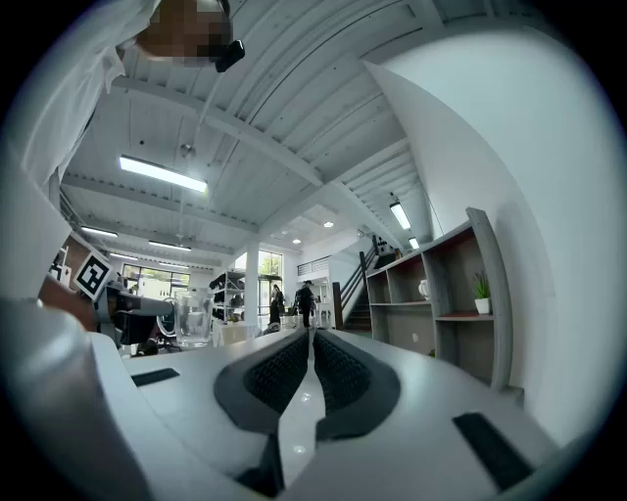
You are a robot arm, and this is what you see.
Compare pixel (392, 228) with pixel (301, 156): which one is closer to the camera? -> Pixel (301, 156).
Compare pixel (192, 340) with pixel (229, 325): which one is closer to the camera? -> Pixel (192, 340).
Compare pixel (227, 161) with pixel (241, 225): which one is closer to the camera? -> Pixel (227, 161).
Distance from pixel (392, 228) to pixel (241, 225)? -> 3.91 m.
